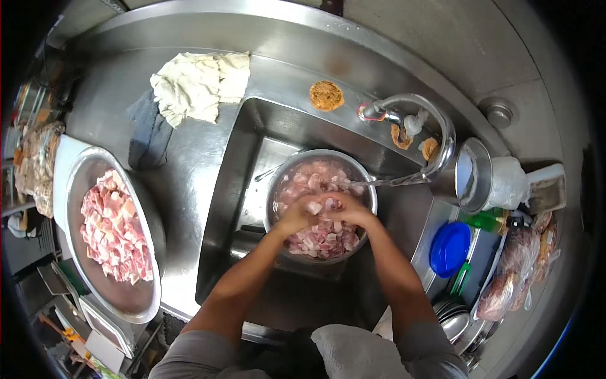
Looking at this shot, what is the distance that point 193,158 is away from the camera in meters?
0.360

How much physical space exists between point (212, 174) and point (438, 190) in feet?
1.678

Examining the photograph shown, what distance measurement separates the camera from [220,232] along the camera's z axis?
58.6 cm

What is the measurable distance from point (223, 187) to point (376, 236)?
44.4cm

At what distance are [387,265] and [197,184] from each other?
0.449 meters

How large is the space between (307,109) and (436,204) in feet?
1.332

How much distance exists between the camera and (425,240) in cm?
43.2

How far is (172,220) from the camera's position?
14.33 inches

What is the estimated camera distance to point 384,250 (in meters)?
0.402

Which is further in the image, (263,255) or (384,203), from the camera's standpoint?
(384,203)

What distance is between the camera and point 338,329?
23.3 cm

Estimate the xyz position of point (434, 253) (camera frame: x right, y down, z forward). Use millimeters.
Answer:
(366, 165, 414)

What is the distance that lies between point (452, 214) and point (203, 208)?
0.646 meters

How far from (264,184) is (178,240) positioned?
41.1cm

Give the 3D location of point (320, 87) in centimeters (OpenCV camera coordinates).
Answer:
(4.4, -22.0, 36.4)

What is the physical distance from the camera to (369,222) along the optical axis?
44.6 cm

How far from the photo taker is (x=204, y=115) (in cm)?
34.4

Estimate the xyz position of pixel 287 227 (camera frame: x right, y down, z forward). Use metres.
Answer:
(-0.029, 0.089, 0.490)

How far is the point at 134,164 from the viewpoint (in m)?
0.322
